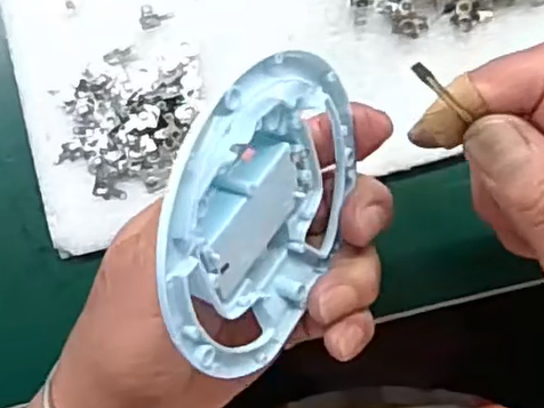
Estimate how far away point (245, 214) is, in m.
0.226
